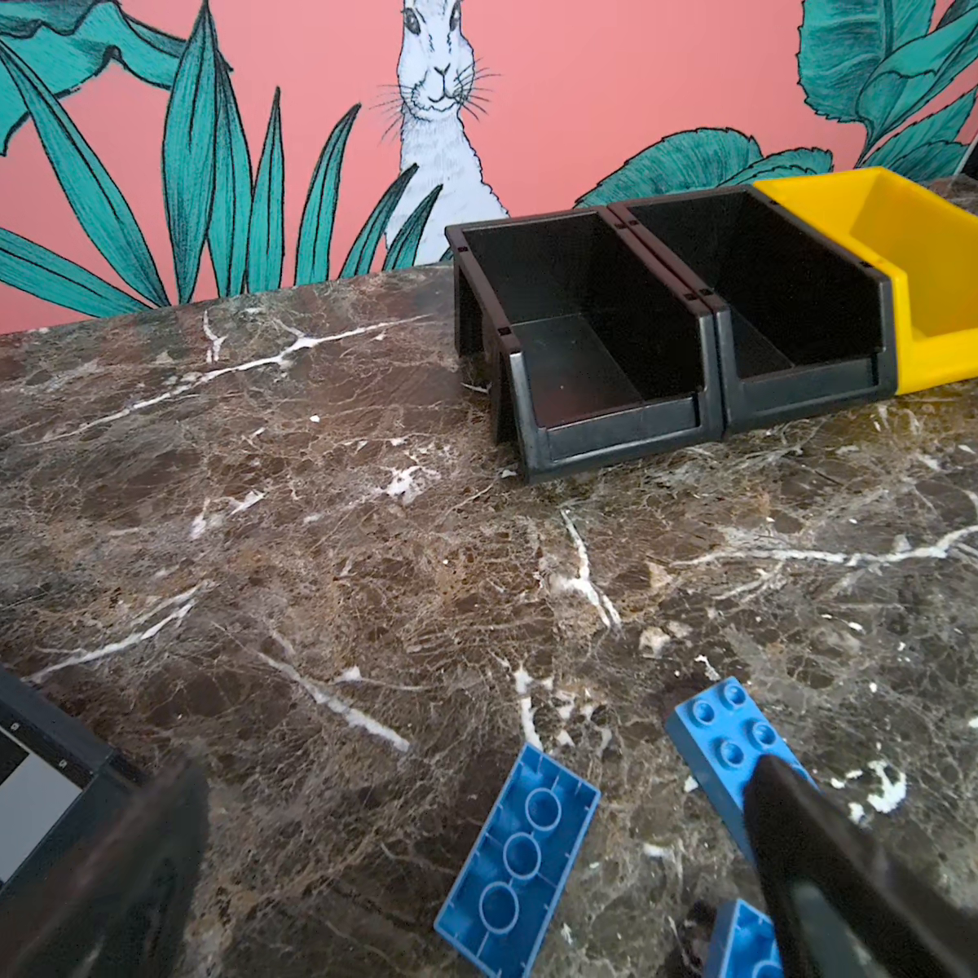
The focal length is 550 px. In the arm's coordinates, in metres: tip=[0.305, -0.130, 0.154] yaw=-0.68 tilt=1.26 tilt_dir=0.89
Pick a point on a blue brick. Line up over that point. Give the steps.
Blue brick: pixel (499, 908)
Where the gripper would land: (466, 922)
Offset right in the picture ≈ 0.010 m
Offset up in the picture ≈ 0.003 m
Picture right, in the arm's axes = (cos(yaw), sin(yaw)) = (cos(-0.68), sin(-0.68)) = (0.778, -0.629)
Picture up, in the arm's axes = (-sin(yaw), cos(yaw)) = (0.629, 0.778)
Move = offset right · picture right + offset up · picture up = 0.010 · (0.778, -0.629) + 0.003 · (0.629, 0.778) = (0.010, -0.004) m
Goal = tip + move = (0.305, -0.130) + (0.010, -0.004) = (0.315, -0.134) m
Distance to move = √(0.010² + (-0.004)²) = 0.011 m
Lined up before the move (within 0.02 m)? 0.011 < 0.02, so yes
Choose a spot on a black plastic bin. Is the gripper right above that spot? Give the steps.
Black plastic bin: pixel (592, 331)
Where the gripper would land: (466, 922)
Offset right in the picture ≈ 0.101 m
Offset up in the picture ≈ 0.343 m
Picture right, in the arm's axes = (cos(yaw), sin(yaw)) = (cos(-0.68), sin(-0.68)) = (0.778, -0.629)
Picture up, in the arm's axes = (-sin(yaw), cos(yaw)) = (0.629, 0.778)
Move = offset right · picture right + offset up · picture up = 0.101 · (0.778, -0.629) + 0.343 · (0.629, 0.778) = (0.294, 0.203) m
Goal = tip + move = (0.305, -0.130) + (0.294, 0.203) = (0.599, 0.073) m
Distance to move = √(0.294² + 0.203²) = 0.357 m
Lined up (within 0.02 m)? 0.357 ≥ 0.02, so no
